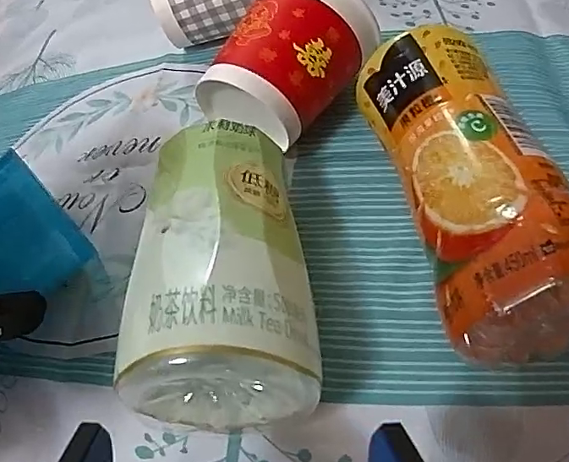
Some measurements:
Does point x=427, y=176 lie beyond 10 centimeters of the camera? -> yes
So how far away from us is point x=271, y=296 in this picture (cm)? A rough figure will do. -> 15
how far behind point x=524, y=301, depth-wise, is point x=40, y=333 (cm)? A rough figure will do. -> 9
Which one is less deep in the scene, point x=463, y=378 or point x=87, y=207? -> point x=463, y=378
